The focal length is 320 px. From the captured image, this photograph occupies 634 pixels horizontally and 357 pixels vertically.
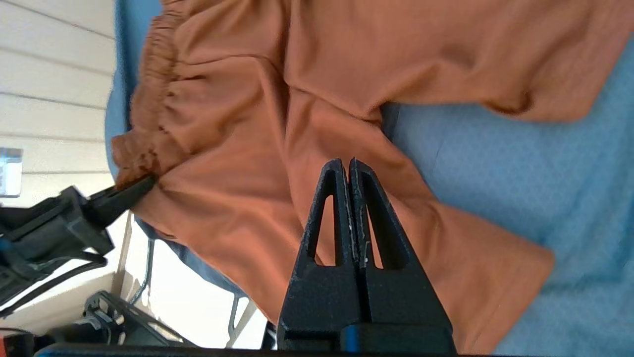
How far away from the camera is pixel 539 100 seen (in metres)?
0.207

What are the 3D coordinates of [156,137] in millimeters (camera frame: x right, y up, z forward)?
(-182, 47, 356)

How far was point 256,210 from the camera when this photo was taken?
1.012ft

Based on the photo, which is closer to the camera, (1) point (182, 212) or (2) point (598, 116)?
(2) point (598, 116)

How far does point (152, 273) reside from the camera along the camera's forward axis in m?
1.498

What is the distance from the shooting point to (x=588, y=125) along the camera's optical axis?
206mm

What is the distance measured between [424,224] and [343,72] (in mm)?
142

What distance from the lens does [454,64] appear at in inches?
8.64

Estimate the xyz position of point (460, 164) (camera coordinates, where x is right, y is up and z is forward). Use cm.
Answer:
(11.2, 1.1, 24.7)

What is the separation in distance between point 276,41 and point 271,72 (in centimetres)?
2.9

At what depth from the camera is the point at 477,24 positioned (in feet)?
0.718

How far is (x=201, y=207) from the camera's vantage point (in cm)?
34.5

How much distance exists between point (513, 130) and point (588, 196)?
0.063m

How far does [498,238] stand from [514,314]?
0.048 metres

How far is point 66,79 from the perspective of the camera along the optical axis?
39.48 inches

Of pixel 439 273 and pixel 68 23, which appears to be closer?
pixel 439 273

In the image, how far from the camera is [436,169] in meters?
0.258

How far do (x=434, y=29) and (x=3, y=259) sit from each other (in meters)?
0.433

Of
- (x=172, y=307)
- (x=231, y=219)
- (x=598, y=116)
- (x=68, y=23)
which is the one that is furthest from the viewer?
(x=172, y=307)

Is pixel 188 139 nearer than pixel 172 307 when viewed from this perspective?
Yes

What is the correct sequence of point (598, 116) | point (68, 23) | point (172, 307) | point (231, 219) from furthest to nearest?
point (172, 307) > point (68, 23) > point (231, 219) > point (598, 116)

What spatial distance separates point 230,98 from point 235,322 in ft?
2.657

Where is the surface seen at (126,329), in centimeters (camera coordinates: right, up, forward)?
(-35.7, -28.1, 58.6)
